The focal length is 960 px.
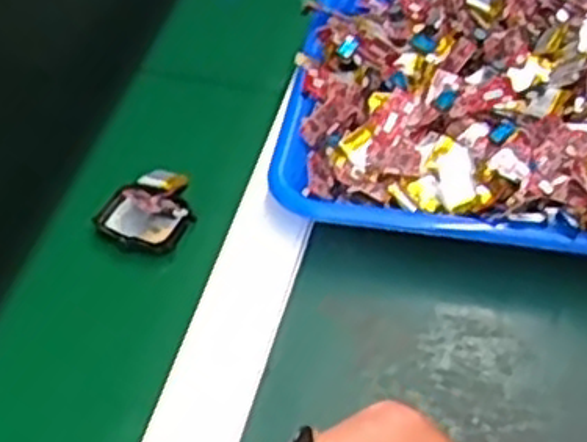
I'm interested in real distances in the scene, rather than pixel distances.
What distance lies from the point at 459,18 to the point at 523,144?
0.109 meters

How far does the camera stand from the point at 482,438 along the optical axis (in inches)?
16.70

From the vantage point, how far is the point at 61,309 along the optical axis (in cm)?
48.8

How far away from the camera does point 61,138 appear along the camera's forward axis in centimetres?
245.3

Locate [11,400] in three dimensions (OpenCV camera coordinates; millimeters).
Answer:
(-133, 85, 459)

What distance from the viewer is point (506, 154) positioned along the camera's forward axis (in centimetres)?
47.9

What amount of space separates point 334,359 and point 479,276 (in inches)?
3.54

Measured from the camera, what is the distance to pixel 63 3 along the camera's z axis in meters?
2.252

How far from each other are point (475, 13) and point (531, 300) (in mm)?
187

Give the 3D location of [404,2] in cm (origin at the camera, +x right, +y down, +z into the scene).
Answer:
(6.8, -13.3, 59.5)

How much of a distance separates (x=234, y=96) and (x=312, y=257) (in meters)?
0.142

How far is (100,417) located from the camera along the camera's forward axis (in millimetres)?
452

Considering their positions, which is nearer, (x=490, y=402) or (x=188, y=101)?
(x=490, y=402)

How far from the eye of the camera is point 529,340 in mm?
464

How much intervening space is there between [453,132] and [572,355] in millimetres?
138

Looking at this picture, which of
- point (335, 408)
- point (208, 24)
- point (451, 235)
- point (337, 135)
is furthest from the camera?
point (208, 24)

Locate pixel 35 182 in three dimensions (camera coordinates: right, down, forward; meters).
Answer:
(-0.646, -0.093, 2.480)

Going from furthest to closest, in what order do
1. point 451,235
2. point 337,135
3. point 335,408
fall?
point 337,135, point 451,235, point 335,408

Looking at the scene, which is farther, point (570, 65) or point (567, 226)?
point (570, 65)

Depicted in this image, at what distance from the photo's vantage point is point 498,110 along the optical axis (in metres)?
0.525

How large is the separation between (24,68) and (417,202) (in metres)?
2.026

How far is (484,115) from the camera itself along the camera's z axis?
52.6cm
